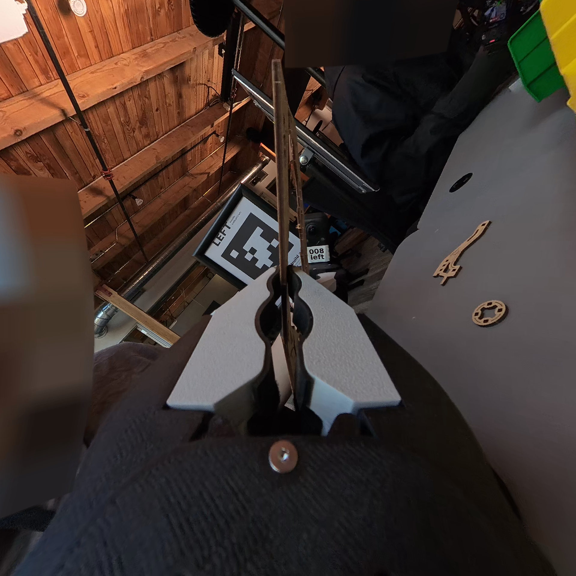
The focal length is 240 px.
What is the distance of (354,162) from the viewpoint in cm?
75.2

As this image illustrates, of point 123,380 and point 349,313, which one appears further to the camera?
point 123,380

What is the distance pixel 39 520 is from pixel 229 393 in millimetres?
339

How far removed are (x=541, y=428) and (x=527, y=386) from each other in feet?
0.071

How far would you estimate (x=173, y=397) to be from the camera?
0.066 metres

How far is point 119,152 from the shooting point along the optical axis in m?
3.309

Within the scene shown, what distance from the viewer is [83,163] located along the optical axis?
2957 millimetres

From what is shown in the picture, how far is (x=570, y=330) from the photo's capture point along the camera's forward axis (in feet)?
0.418

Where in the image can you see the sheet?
[280,174]

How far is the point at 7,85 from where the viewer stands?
6.446 feet

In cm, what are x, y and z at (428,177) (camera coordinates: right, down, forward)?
(40.1, -31.6, 68.9)

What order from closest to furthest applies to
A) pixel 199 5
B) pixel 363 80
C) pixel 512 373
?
pixel 512 373 → pixel 363 80 → pixel 199 5

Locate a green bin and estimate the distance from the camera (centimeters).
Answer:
(533, 58), 25.2 centimeters

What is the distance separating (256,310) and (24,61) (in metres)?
3.363

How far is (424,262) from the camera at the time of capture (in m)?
0.294

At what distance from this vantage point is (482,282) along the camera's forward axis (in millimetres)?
198

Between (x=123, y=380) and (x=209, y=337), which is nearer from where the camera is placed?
(x=209, y=337)

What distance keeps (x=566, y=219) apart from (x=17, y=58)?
11.160ft

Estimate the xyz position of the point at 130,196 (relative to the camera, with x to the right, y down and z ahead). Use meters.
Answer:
(-2.583, -1.512, 3.975)
